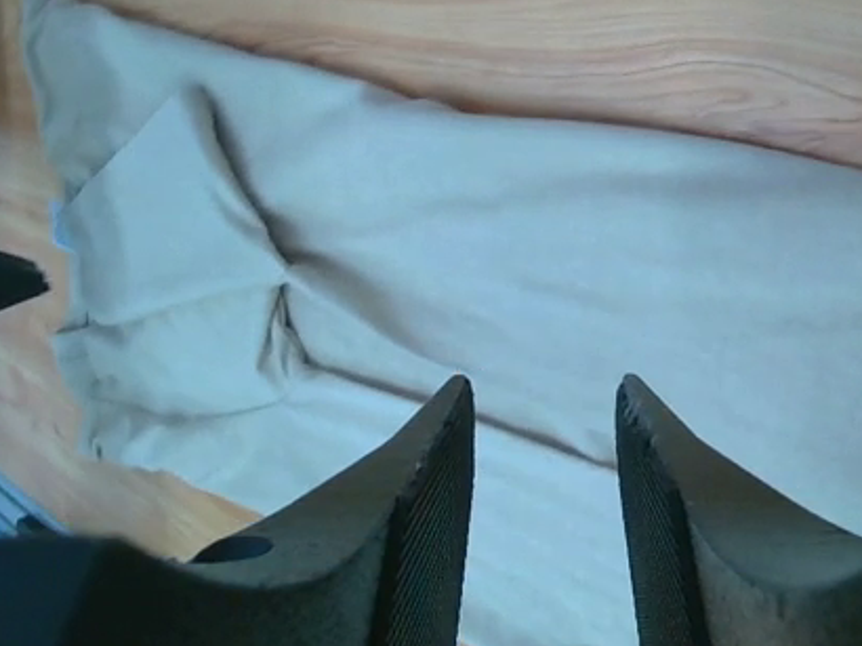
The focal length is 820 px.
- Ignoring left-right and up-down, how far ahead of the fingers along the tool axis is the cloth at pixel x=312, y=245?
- 16.0cm
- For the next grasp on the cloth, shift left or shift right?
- Left
